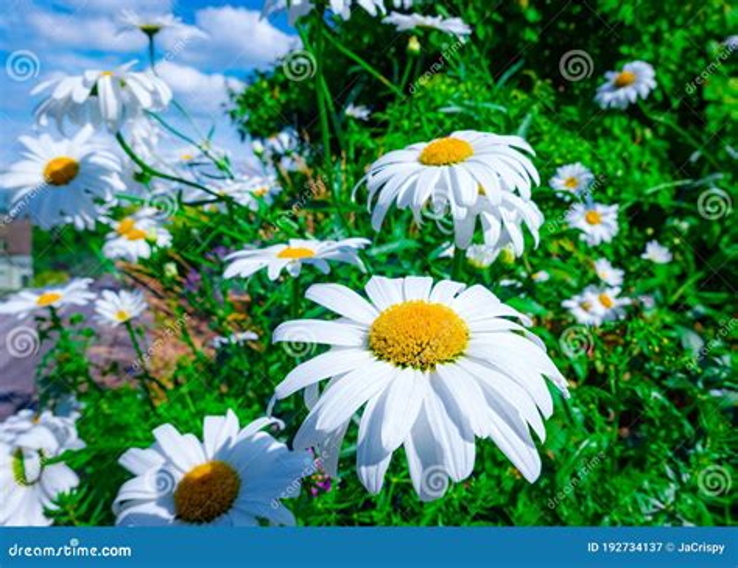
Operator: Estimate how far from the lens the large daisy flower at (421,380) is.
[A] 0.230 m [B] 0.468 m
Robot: [A]
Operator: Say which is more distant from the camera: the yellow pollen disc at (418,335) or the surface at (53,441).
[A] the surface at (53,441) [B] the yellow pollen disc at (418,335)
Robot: [A]
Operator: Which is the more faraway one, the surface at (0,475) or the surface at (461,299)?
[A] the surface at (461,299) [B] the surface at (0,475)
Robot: [B]
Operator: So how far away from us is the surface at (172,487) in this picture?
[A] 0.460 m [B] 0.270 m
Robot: [B]
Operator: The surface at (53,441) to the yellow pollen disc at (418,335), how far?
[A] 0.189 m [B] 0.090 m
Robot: [A]
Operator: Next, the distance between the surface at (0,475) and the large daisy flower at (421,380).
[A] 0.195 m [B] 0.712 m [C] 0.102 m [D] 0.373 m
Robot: [A]
